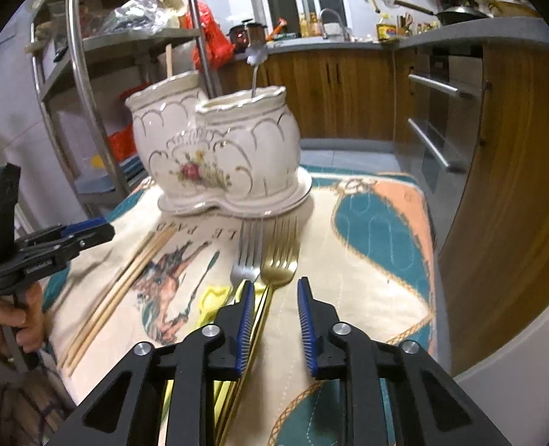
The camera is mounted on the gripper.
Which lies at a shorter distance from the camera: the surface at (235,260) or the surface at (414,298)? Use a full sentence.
Weighing the surface at (235,260) against the surface at (414,298) for camera distance, the nearer is the surface at (414,298).
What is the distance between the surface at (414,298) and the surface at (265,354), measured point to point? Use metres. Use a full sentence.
In the real scene, the surface at (414,298) and the surface at (265,354) are separated by 0.107 metres, point to point.
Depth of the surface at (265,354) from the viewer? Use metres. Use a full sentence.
The surface at (265,354) has a depth from the camera of 0.122 metres.
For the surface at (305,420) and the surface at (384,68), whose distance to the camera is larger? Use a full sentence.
Between the surface at (305,420) and the surface at (384,68), the more distant from the lens is the surface at (384,68).
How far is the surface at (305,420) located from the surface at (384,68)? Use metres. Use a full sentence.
The distance separating the surface at (305,420) and the surface at (384,68) is roughly 1.588 metres.
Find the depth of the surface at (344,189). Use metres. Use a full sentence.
The range from the camera to the surface at (344,189) is 0.244 metres.
